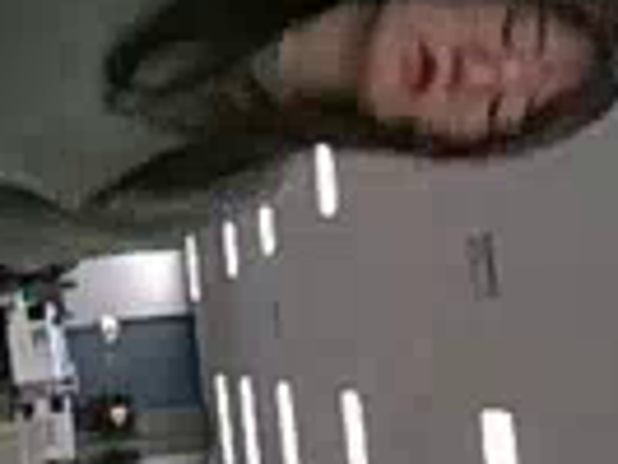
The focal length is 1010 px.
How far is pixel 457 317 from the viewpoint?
15.391ft

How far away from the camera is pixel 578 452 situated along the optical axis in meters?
3.672

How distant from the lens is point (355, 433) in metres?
6.486

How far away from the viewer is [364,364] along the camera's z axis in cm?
628.3

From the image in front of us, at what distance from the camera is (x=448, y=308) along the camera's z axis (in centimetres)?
481.7

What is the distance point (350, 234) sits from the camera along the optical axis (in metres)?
6.364

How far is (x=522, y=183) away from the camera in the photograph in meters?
3.969

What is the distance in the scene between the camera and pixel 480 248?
437.5cm

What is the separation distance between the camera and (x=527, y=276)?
3994 mm
